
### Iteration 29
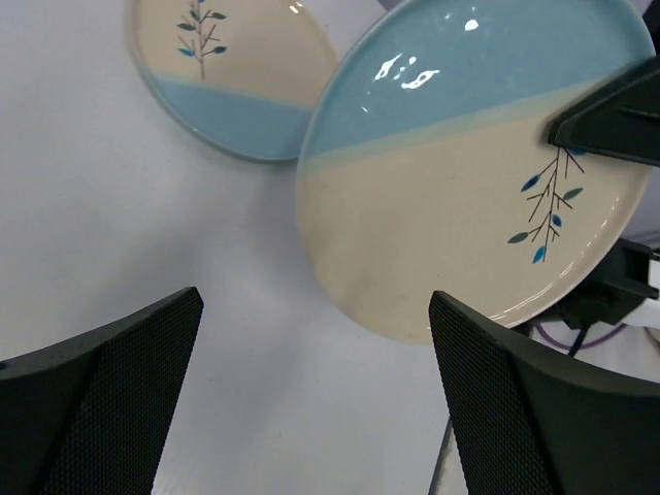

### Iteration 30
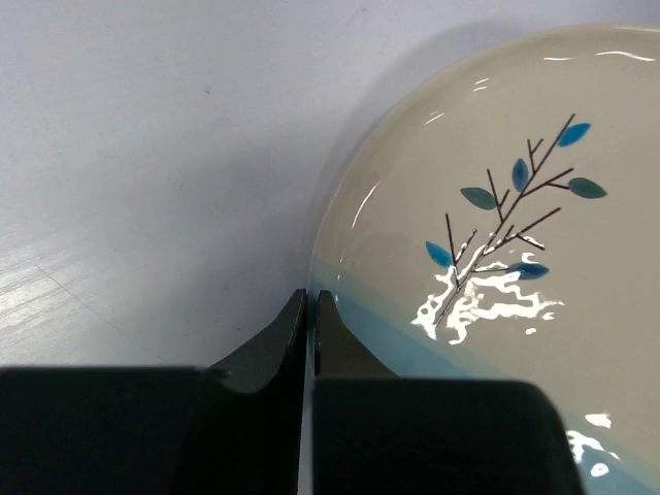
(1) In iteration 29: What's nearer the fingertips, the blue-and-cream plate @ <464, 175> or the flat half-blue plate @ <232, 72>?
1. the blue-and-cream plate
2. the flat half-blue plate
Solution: 1
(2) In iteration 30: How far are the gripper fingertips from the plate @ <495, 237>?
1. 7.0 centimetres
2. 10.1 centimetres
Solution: 1
